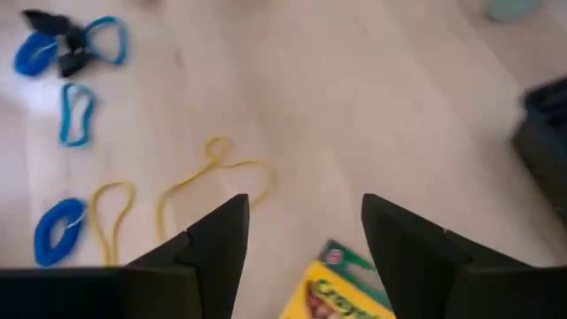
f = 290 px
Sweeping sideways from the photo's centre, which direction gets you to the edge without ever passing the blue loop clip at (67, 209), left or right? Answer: right
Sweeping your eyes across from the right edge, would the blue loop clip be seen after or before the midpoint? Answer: after
